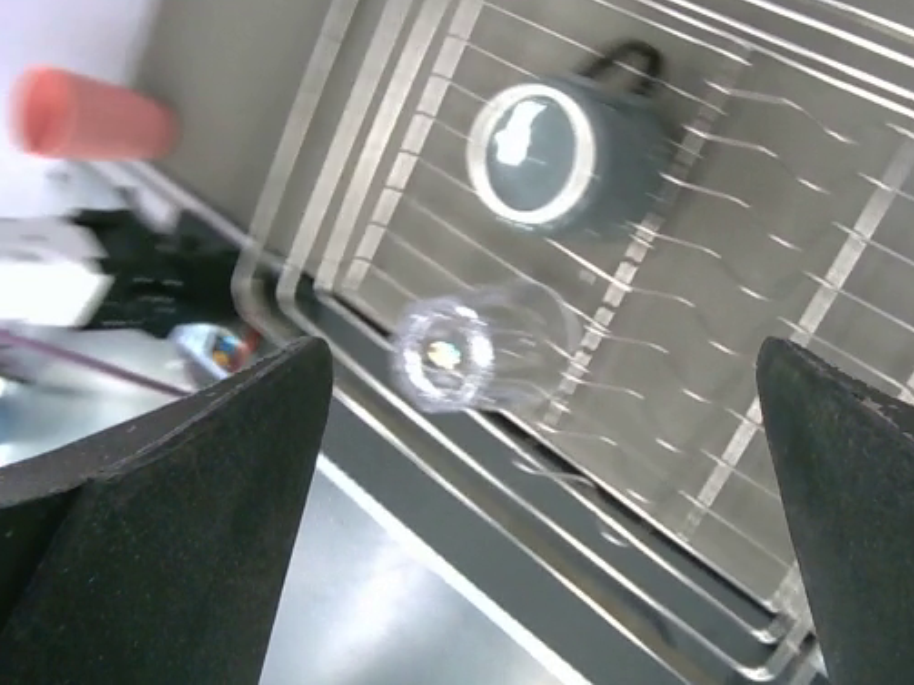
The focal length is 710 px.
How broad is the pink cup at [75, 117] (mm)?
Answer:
I'd estimate 68mm.
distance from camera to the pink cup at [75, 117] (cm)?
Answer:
I'd estimate 59.1cm.
